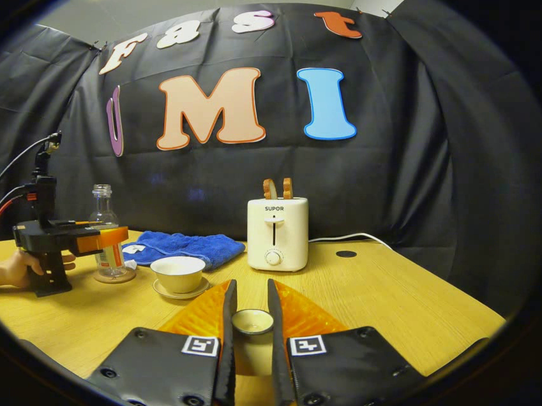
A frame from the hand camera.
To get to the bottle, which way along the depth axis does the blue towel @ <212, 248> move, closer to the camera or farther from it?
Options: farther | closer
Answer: closer
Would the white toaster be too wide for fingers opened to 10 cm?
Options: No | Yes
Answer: Yes
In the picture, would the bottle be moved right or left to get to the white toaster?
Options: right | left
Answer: right
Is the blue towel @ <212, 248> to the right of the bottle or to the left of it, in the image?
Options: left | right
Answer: right
